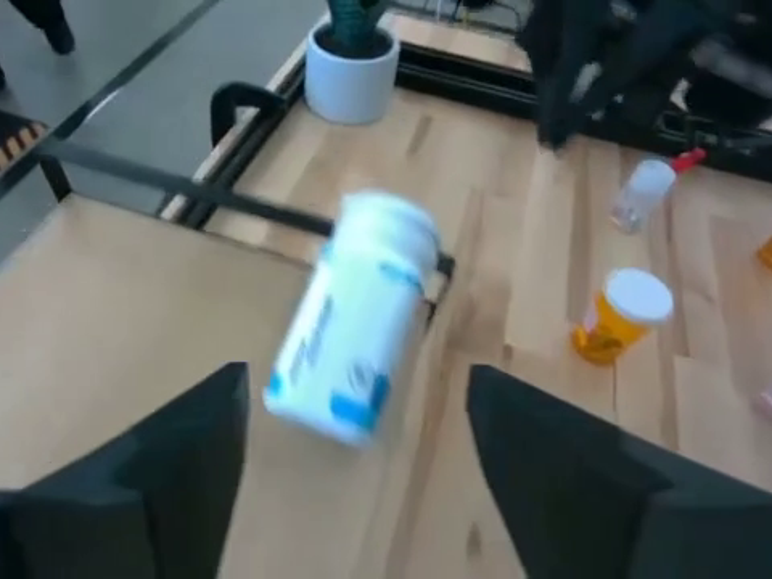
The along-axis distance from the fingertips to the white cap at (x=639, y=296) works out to twenty-four centimetres.
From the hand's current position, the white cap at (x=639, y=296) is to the right.
